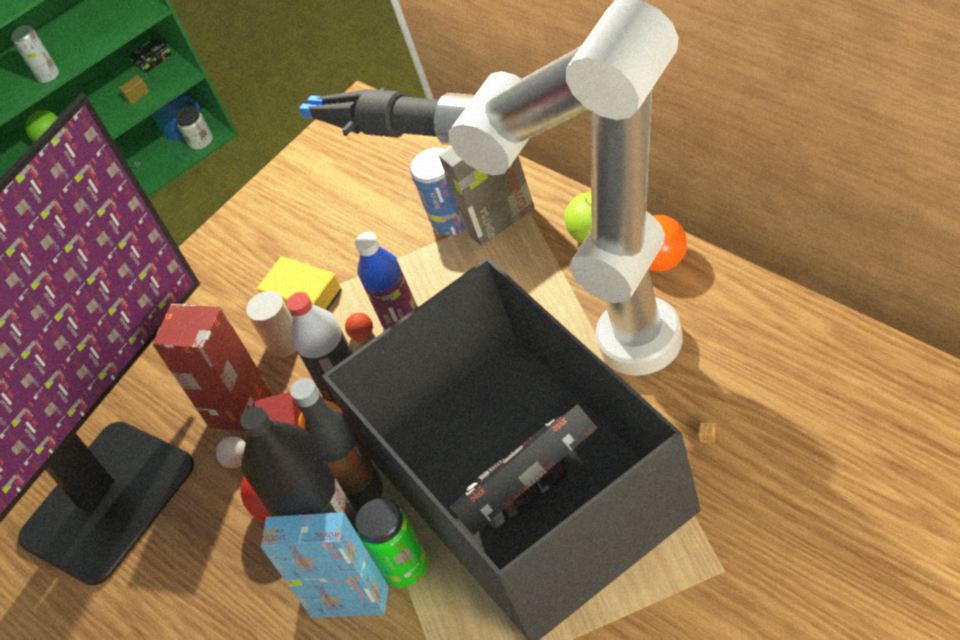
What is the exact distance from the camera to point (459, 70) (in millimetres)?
2476

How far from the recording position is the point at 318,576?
5.702 ft

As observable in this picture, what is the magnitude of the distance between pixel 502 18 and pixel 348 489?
806 mm

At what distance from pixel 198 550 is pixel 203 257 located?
522mm

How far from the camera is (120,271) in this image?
1.897 meters

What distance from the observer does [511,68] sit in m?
2.353

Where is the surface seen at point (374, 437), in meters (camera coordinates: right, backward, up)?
(-0.126, -1.774, -0.140)

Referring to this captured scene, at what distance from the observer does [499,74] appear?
1.790 meters

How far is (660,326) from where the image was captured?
75.64 inches

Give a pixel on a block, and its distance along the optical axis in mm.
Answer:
(707, 432), 1831 mm

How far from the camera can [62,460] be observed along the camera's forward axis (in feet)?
6.324

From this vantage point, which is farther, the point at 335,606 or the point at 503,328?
the point at 503,328

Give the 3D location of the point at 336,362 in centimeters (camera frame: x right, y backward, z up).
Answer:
(-18.8, -194.5, -5.6)

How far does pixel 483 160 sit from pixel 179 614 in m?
0.688

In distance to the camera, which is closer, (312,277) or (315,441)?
(315,441)

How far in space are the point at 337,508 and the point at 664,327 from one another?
1.610 feet

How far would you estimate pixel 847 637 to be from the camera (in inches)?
64.74
